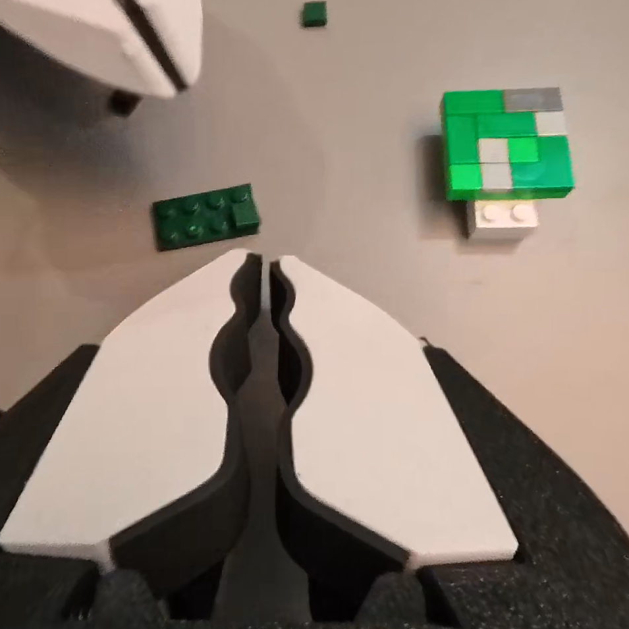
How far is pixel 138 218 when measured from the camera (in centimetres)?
16.6

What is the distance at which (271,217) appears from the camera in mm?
166

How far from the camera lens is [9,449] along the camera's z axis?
0.071 m

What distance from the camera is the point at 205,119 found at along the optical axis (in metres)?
0.174

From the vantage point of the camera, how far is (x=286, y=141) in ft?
0.563

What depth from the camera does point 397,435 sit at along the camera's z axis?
0.080 metres

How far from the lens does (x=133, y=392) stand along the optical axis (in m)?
0.082

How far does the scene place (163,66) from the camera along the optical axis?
121 mm

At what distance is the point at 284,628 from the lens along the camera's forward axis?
0.053m
